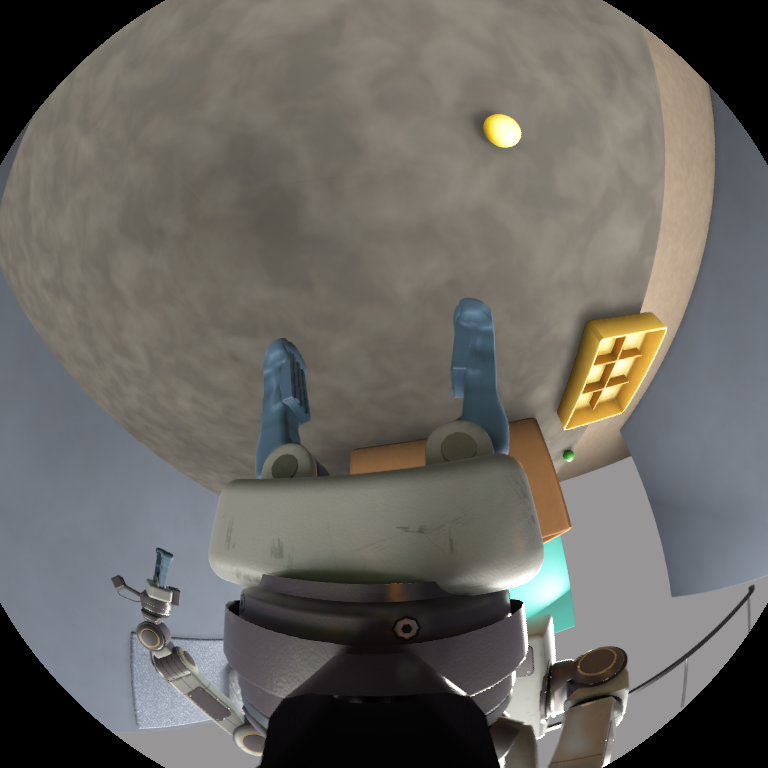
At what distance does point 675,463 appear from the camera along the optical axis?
1.115 metres

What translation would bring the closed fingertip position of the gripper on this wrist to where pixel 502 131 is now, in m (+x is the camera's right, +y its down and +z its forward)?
(0.080, -0.138, -0.018)

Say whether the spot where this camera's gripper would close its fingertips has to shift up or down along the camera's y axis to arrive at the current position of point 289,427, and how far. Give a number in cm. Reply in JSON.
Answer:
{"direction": "down", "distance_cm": 3.8}

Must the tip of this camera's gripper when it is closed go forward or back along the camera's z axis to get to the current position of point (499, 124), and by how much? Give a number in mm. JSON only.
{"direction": "back", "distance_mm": 21}

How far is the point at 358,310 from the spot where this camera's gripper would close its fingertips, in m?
0.123

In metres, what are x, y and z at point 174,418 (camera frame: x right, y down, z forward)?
(-0.365, 0.060, 0.362)

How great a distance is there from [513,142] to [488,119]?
0.023 metres

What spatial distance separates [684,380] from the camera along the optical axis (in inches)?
40.40

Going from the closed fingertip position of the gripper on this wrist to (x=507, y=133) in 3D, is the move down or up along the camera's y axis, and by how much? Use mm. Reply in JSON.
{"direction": "up", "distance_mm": 137}

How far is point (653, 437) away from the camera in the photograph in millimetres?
1422

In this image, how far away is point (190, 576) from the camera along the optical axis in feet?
2.217

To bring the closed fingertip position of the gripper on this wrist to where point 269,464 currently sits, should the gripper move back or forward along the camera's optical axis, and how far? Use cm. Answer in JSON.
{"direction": "back", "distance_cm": 4.6}

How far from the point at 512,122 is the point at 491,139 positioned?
0.068 feet

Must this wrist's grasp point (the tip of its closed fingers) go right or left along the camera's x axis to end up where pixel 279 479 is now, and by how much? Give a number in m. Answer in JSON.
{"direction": "left", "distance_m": 0.020}

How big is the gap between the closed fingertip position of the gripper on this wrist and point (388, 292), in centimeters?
11.5

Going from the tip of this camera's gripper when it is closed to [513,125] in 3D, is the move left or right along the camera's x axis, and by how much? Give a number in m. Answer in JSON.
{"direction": "right", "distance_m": 0.087}

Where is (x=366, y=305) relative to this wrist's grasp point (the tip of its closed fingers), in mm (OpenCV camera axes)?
(-11, -47, 109)

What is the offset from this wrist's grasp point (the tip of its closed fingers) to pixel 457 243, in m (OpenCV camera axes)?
(0.063, -0.089, 0.066)

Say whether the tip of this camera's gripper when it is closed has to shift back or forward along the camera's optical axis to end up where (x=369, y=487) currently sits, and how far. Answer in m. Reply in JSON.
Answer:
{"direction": "back", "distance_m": 0.073}

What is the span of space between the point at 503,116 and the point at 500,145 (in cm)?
2.3
